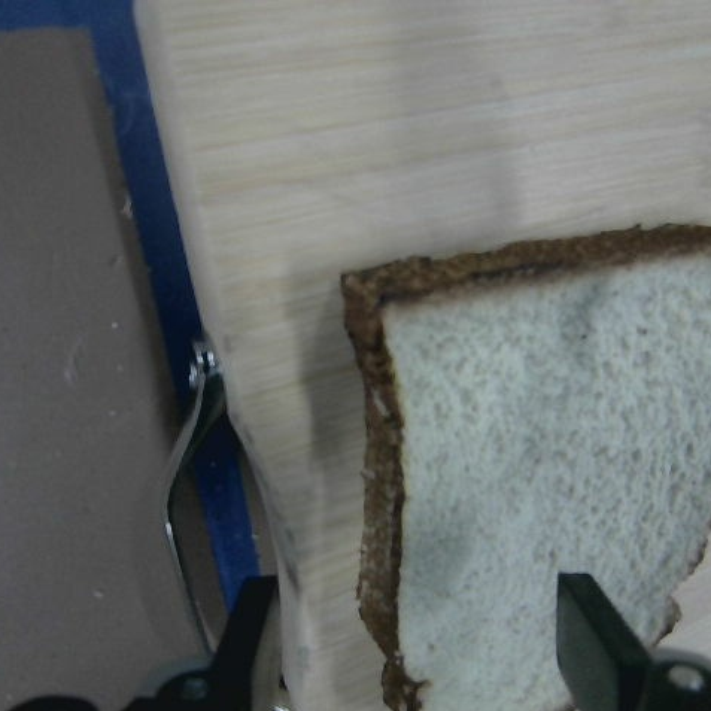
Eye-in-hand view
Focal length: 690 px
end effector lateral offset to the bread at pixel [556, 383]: 30 millimetres right.
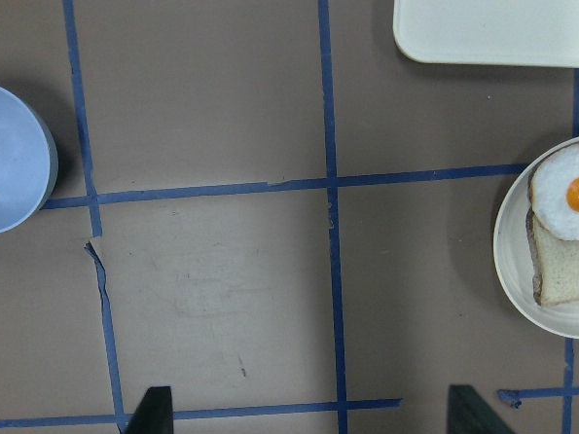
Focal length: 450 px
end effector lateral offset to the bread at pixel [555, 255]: 261 millimetres right.
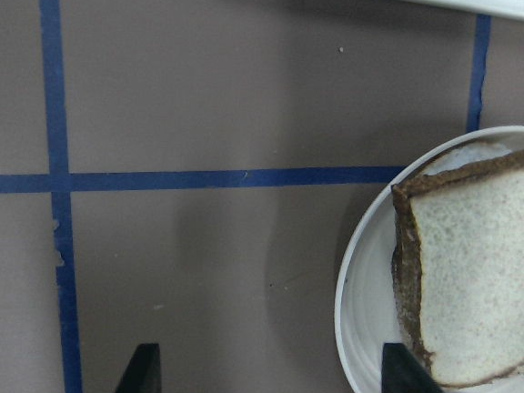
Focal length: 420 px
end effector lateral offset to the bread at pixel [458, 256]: 98 millimetres right.
